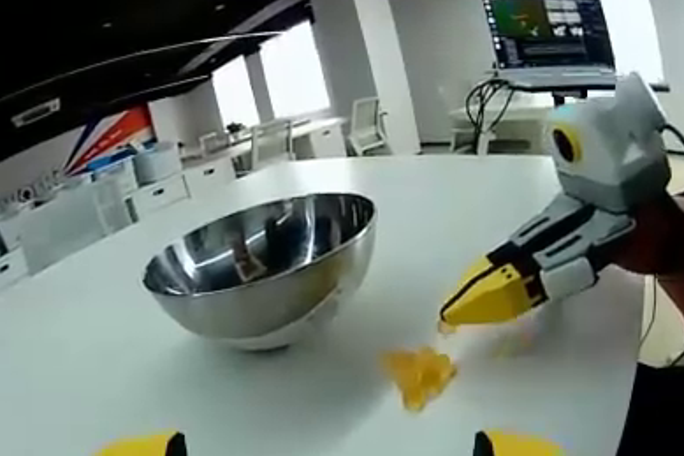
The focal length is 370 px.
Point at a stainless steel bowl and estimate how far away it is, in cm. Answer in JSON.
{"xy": [252, 294], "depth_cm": 22.2}
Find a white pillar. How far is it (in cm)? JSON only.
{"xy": [357, 36], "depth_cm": 369.0}
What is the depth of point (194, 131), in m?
6.506
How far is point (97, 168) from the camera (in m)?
2.080
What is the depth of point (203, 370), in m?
0.304
